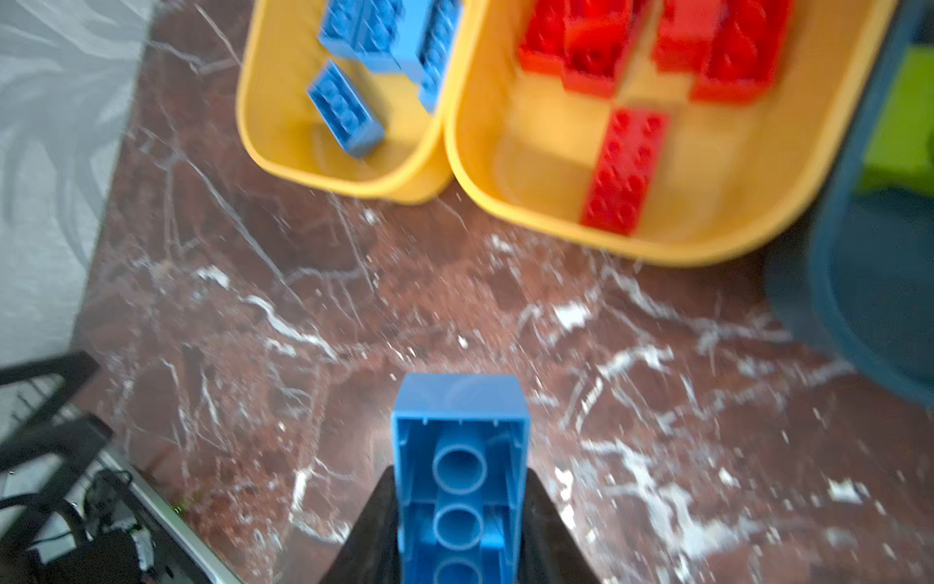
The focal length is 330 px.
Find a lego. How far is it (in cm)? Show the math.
Position in the image: (634, 140)
Endpoints: (597, 161), (651, 178)
Size in pixels = sqrt((651 - 597)**2 + (178 - 161)**2) = 57 px
Physical size ~ 3.0 cm
Depth = focal length * physical size / size in pixels = 330 * 3.0 / 57 = 17.4 cm
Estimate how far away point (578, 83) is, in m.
0.202
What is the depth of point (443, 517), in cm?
8.3
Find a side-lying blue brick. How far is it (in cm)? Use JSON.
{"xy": [332, 29], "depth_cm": 26.6}
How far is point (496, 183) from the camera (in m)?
0.227
